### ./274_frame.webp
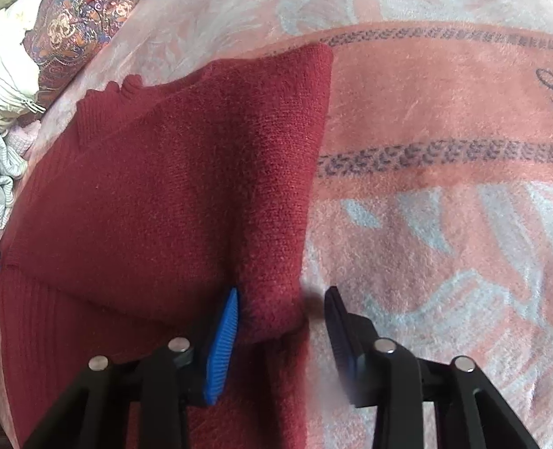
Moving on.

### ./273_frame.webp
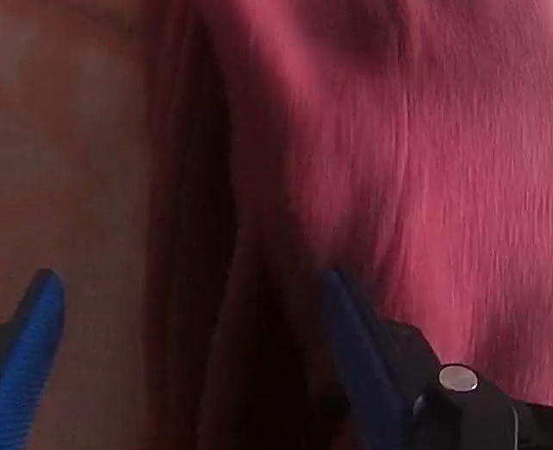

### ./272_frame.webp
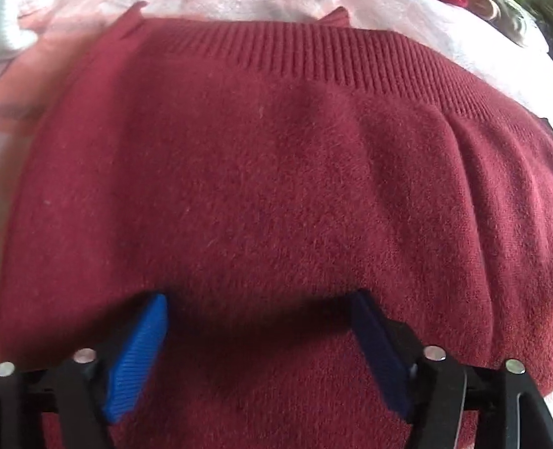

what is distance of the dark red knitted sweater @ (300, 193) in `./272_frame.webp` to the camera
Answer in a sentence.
In camera coordinates, the dark red knitted sweater @ (300, 193) in `./272_frame.webp` has a depth of 5.2in.
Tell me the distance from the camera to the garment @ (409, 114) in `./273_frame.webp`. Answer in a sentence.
The z-distance from the camera to the garment @ (409, 114) in `./273_frame.webp` is 6.7in.
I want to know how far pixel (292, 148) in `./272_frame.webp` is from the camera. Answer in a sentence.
From the look of it, pixel (292, 148) in `./272_frame.webp` is 5.5in from the camera.
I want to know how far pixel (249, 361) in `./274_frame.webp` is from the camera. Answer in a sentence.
The camera is separated from pixel (249, 361) in `./274_frame.webp` by 4.6in.
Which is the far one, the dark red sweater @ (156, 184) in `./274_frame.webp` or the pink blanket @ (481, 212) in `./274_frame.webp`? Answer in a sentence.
Between the pink blanket @ (481, 212) in `./274_frame.webp` and the dark red sweater @ (156, 184) in `./274_frame.webp`, the one that lies farther from the camera is the dark red sweater.
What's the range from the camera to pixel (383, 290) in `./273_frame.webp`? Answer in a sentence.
Relative to the camera, pixel (383, 290) in `./273_frame.webp` sits at a depth of 5.6in.
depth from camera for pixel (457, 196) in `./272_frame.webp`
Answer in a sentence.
Pixel (457, 196) in `./272_frame.webp` is at a depth of 5.8in.
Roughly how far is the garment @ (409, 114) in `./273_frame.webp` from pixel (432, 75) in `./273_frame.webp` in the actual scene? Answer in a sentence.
The vector from the garment @ (409, 114) in `./273_frame.webp` to pixel (432, 75) in `./273_frame.webp` has a length of 1.0in.
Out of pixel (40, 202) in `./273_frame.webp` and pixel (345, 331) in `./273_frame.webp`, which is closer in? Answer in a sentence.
Between pixel (40, 202) in `./273_frame.webp` and pixel (345, 331) in `./273_frame.webp`, the one closer to the camera is pixel (345, 331) in `./273_frame.webp`.
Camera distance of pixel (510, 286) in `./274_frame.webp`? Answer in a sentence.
Seen from the camera, pixel (510, 286) in `./274_frame.webp` lies at a depth of 3.6in.
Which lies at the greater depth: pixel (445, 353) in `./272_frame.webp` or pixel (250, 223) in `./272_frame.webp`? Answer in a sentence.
Of pixel (445, 353) in `./272_frame.webp` and pixel (250, 223) in `./272_frame.webp`, the one sitting further away is pixel (250, 223) in `./272_frame.webp`.
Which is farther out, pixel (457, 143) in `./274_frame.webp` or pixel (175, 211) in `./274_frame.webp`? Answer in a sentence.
In terms of distance to the camera, between pixel (457, 143) in `./274_frame.webp` and pixel (175, 211) in `./274_frame.webp` the larger belongs to pixel (175, 211) in `./274_frame.webp`.
